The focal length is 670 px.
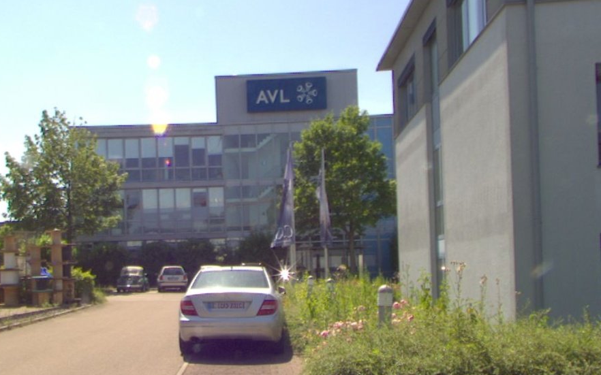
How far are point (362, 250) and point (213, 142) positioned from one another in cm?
1301

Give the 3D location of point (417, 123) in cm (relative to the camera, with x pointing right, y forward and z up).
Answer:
(373, 2372, 198)

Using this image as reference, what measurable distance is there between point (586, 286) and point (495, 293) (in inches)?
74.2

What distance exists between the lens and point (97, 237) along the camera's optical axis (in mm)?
46112

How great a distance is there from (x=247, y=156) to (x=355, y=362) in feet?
148

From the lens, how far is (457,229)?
18603 mm

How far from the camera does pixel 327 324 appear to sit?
9.99 m

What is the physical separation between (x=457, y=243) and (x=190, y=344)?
9938 mm

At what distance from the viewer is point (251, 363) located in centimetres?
992

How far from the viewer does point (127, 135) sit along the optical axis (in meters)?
47.5

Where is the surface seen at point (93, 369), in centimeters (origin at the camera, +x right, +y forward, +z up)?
(-305, 936, -256)

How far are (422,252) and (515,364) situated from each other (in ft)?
55.9

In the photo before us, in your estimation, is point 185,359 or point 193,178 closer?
point 185,359

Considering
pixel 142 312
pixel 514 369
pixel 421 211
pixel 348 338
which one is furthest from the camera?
pixel 421 211

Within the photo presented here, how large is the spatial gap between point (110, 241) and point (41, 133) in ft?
36.5

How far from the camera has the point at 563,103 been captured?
14574mm

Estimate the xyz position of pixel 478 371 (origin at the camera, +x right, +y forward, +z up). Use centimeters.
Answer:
(155, 620, -158)

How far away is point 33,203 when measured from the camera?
36.3 m

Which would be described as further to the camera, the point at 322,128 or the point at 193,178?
the point at 193,178

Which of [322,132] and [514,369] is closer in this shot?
[514,369]

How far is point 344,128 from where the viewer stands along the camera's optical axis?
133 feet

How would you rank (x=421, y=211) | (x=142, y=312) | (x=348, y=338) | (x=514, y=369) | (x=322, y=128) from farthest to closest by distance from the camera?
(x=322, y=128) > (x=421, y=211) > (x=142, y=312) > (x=348, y=338) > (x=514, y=369)

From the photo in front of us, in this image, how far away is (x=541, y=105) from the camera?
14565mm
